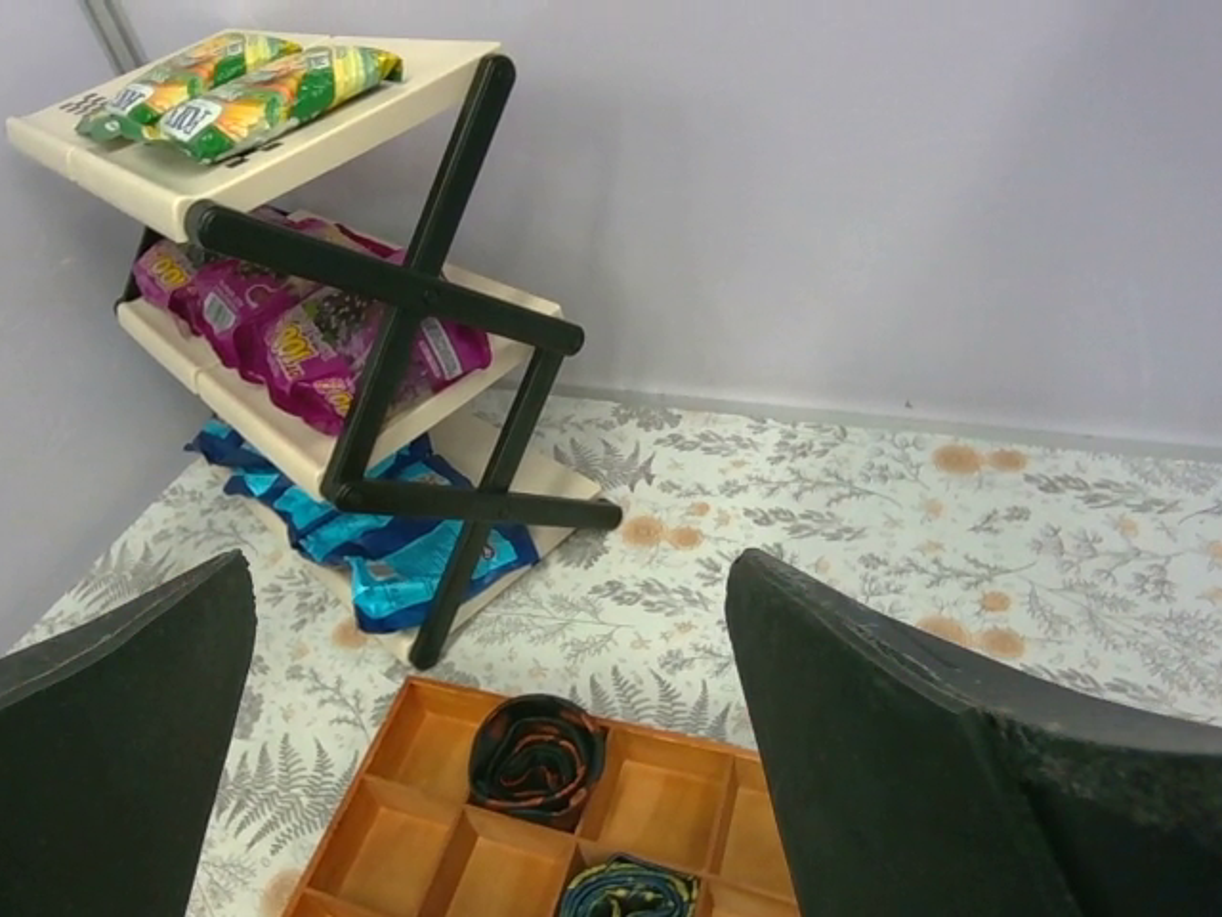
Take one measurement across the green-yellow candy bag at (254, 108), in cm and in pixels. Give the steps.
Real span ≈ 14.2 cm
Edge pixels: (175, 144), (382, 51)
Apparent span = √((382 - 175)² + (144 - 51)²) = 227 px
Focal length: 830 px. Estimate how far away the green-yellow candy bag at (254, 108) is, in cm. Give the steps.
Depth = focal length · real span / apparent span = 830 · 14.2 / 227 = 51.9 cm
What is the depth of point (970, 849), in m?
0.07
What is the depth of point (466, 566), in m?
0.69
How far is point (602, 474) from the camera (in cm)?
84.6
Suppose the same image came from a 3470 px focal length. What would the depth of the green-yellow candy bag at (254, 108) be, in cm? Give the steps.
Depth = focal length · real span / apparent span = 3470 · 14.2 / 227 = 217.1 cm
